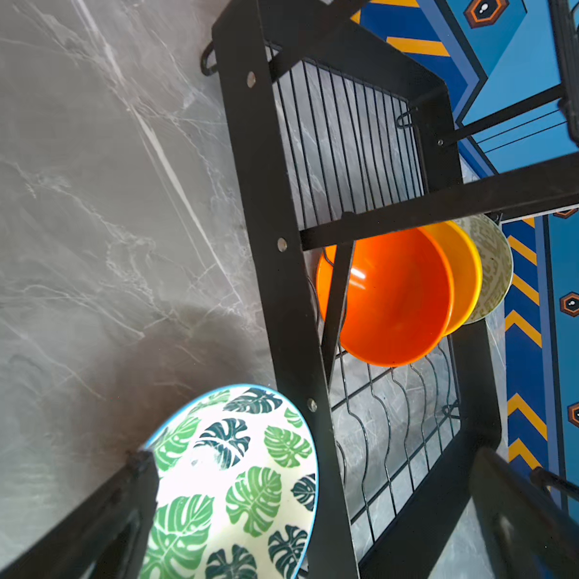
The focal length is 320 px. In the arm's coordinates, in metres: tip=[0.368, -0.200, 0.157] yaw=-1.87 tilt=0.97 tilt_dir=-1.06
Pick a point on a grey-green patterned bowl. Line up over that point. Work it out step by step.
Grey-green patterned bowl: pixel (234, 453)
Spot straight below the gripper: (173, 414)
Offset right in the picture ~ 0.051 m
Offset up in the picture ~ -0.033 m
Picture right, in the arm's axes = (cos(yaw), sin(yaw)) = (cos(-1.87), sin(-1.87)) = (-0.295, -0.956)
Picture up, in the arm's axes = (-sin(yaw), cos(yaw)) = (0.956, -0.295)
Move = offset right * picture right + offset up * picture up = 0.051 * (-0.295, -0.956) + (-0.033) * (0.956, -0.295) = (-0.047, -0.039) m
Goal = tip + move = (0.368, -0.200) + (-0.047, -0.039) = (0.321, -0.239) m
Distance to move = sqrt((-0.047)**2 + (-0.039)**2) = 0.061 m
Lined up already (within 0.02 m)? 0.061 >= 0.02, so no
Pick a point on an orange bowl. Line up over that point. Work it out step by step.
Orange bowl: pixel (401, 282)
Spot straight below the gripper: (173, 414)
Offset right in the picture ~ 0.163 m
Offset up in the picture ~ 0.081 m
Picture right, in the arm's axes = (cos(yaw), sin(yaw)) = (cos(-1.87), sin(-1.87)) = (-0.295, -0.956)
Picture up, in the arm's axes = (-sin(yaw), cos(yaw)) = (0.956, -0.295)
Move = offset right * picture right + offset up * picture up = 0.163 * (-0.295, -0.956) + 0.081 * (0.956, -0.295) = (0.029, -0.180) m
Goal = tip + move = (0.368, -0.200) + (0.029, -0.180) = (0.397, -0.380) m
Distance to move = sqrt(0.029**2 + (-0.180)**2) = 0.182 m
Lined up already (within 0.02 m)? 0.182 >= 0.02, so no
